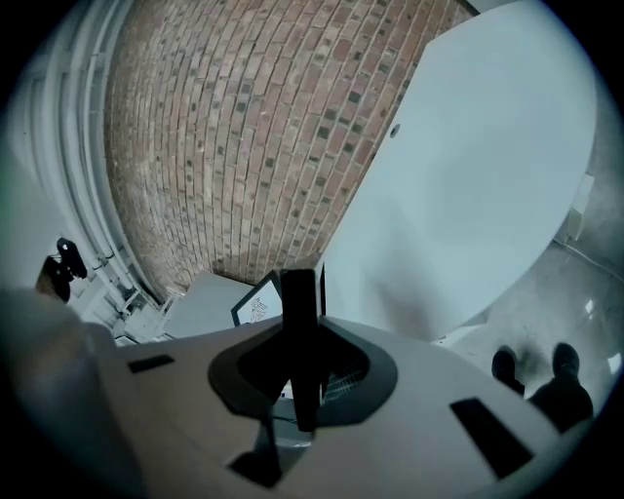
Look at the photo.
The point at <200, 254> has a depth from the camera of 37 in.
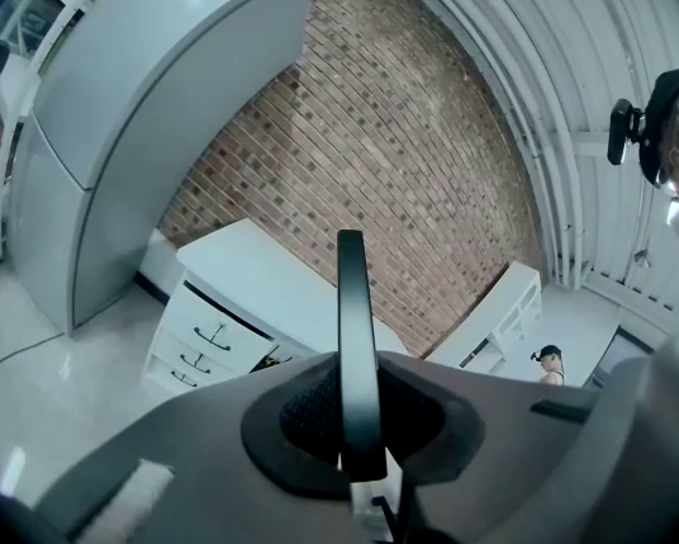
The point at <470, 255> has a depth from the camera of 52 in.
